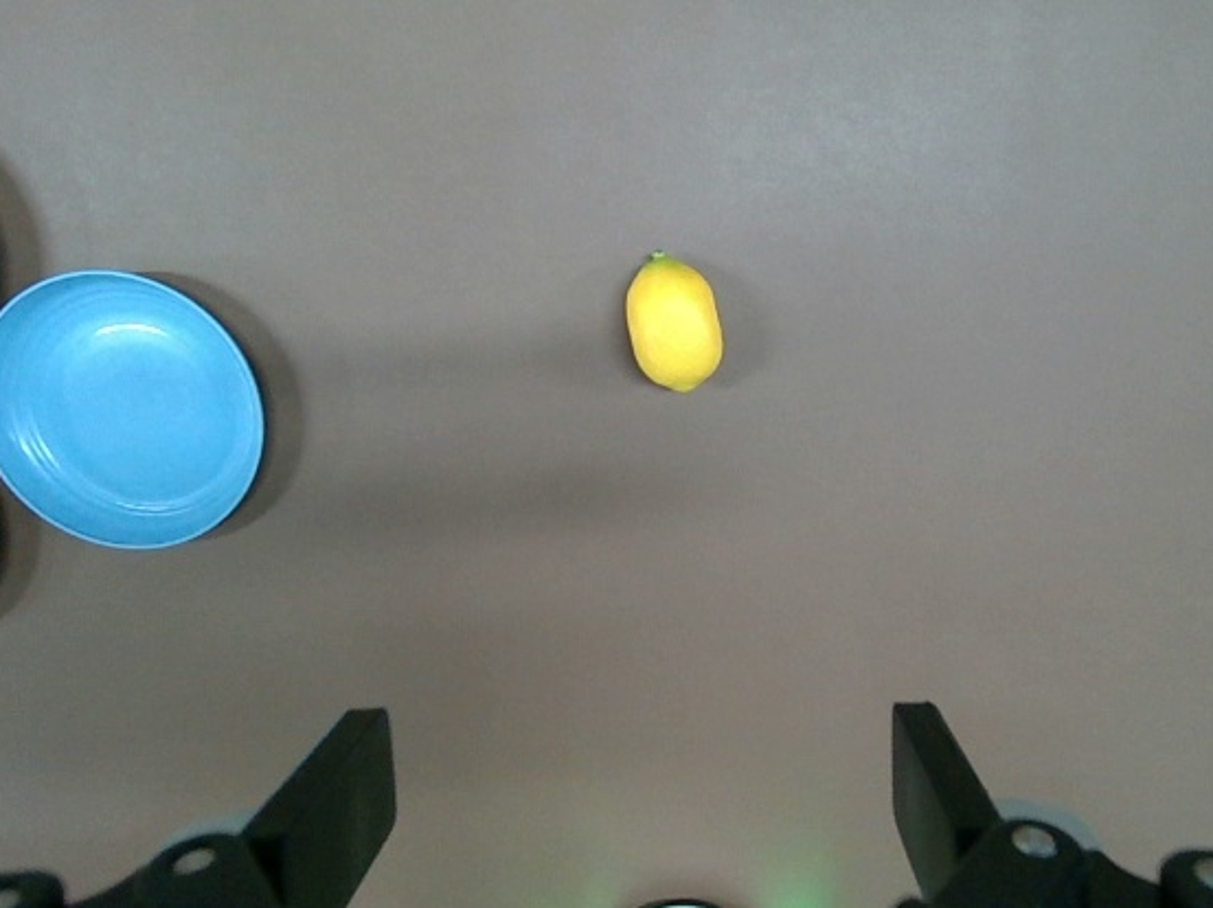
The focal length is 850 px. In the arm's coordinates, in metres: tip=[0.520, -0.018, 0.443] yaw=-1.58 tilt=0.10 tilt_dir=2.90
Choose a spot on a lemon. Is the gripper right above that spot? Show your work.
Lemon: pixel (674, 316)
Going straight down, the gripper lands at: (690, 374)
Gap right in the image ≈ -0.009 m
Gap up in the image ≈ 0.037 m
Image right, in the arm's axes = (cos(yaw), sin(yaw)) = (cos(-1.58), sin(-1.58)) = (-0.009, -1.000)
Image up, in the arm's axes = (-sin(yaw), cos(yaw)) = (1.000, -0.009)
Move = gap right × image right + gap up × image up = -0.009 × (-0.009, -1.000) + 0.037 × (1.000, -0.009) = (0.037, 0.009) m
Target = tip + move = (0.520, -0.018) + (0.037, 0.009) = (0.557, -0.009) m
Length of the move = √(0.037² + 0.009²) = 0.038 m
Lined up (within 0.02 m)? 0.038 ≥ 0.02, so no
